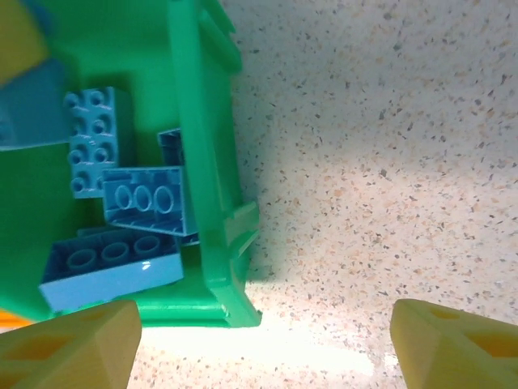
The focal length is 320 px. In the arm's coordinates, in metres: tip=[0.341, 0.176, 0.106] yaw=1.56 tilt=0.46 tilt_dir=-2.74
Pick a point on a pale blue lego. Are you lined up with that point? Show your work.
Pale blue lego: at (170, 139)
Spot straight below the gripper: (295, 249)
Error right in the image ≈ -0.068 m
Error up in the image ≈ 0.063 m
Image right, in the arm's axes = (cos(yaw), sin(yaw)) = (cos(1.56), sin(1.56)) = (0.011, 1.000)
Image up, in the arm's axes = (-sin(yaw), cos(yaw)) = (-1.000, 0.011)
Move = error right × image right + error up × image up = -0.068 × (0.011, 1.000) + 0.063 × (-1.000, 0.011) = (-0.064, -0.067) m
New position = tip + move = (0.341, 0.176) + (-0.064, -0.067) = (0.277, 0.109) m
Length of the move = √((-0.064)² + (-0.067)²) = 0.093 m
Lined up (within 0.02 m)? 0.093 ≥ 0.02, so no
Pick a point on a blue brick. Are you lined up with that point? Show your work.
Blue brick: at (148, 198)
Spot straight below the gripper: (295, 249)
Error right in the image ≈ -0.072 m
Error up in the image ≈ 0.031 m
Image right, in the arm's axes = (cos(yaw), sin(yaw)) = (cos(1.56), sin(1.56)) = (0.011, 1.000)
Image up, in the arm's axes = (-sin(yaw), cos(yaw)) = (-1.000, 0.011)
Move = error right × image right + error up × image up = -0.072 × (0.011, 1.000) + 0.031 × (-1.000, 0.011) = (-0.032, -0.072) m
New position = tip + move = (0.341, 0.176) + (-0.032, -0.072) = (0.309, 0.104) m
Length of the move = √((-0.032)² + (-0.072)²) = 0.079 m
Lined up (within 0.02 m)? 0.079 ≥ 0.02, so no
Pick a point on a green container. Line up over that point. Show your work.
Green container: at (125, 49)
Spot straight below the gripper: (295, 249)
Error right in the image ≈ -0.102 m
Error up in the image ≈ 0.122 m
Image right, in the arm's axes = (cos(yaw), sin(yaw)) = (cos(1.56), sin(1.56)) = (0.011, 1.000)
Image up, in the arm's axes = (-sin(yaw), cos(yaw)) = (-1.000, 0.011)
Move = error right × image right + error up × image up = -0.102 × (0.011, 1.000) + 0.122 × (-1.000, 0.011) = (-0.123, -0.101) m
New position = tip + move = (0.341, 0.176) + (-0.123, -0.101) = (0.218, 0.075) m
Length of the move = √((-0.123)² + (-0.101)²) = 0.159 m
Already lined up (within 0.02 m)? 0.159 ≥ 0.02, so no
